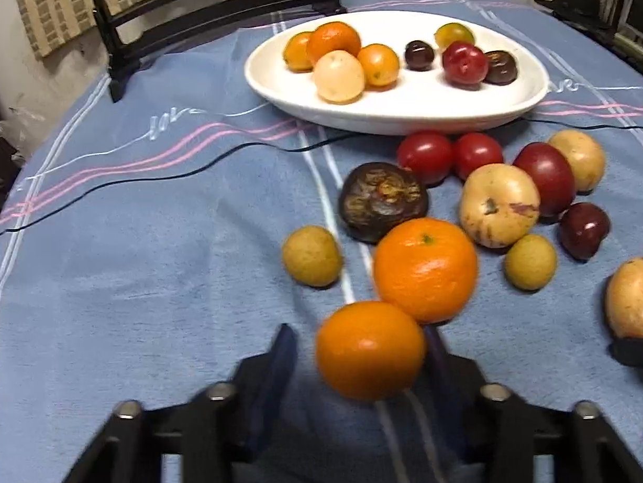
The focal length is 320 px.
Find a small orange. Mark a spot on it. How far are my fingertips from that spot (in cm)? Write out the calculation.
Where the fingertips would meet: at (355, 331), depth ~ 13.1 cm
Small orange: at (369, 358), depth ~ 9.7 cm
Forward = object depth - fingertip depth = 9.7 - 13.1 = -3.4 cm
Right of the fingertips ~ 0.4 cm
Down from the fingertips ~ 0.0 cm
Straight-line distance = sqrt(forward**2 + right**2 + down**2) = sqrt((-3.4)**2 + 0.4**2 + 0.0**2) = 3.4 cm
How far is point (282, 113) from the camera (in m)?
0.230
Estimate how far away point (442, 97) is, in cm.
22.5
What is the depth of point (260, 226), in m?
0.167
